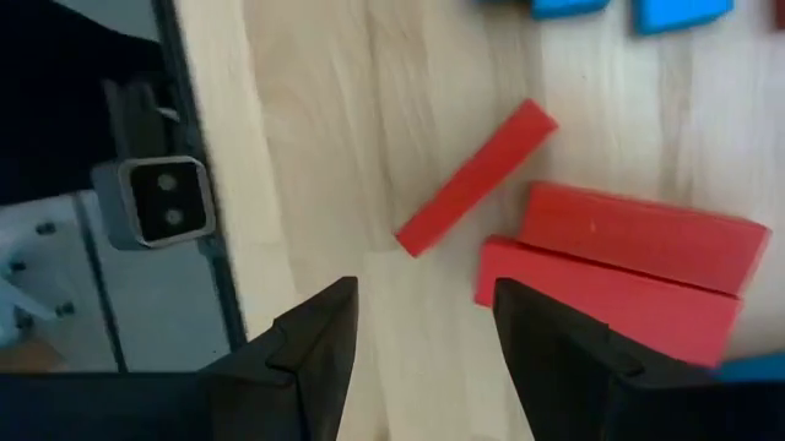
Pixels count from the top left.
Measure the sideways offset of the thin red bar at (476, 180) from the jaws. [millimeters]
21 millimeters to the right
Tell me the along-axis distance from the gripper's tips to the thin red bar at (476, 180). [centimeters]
5.2 centimeters
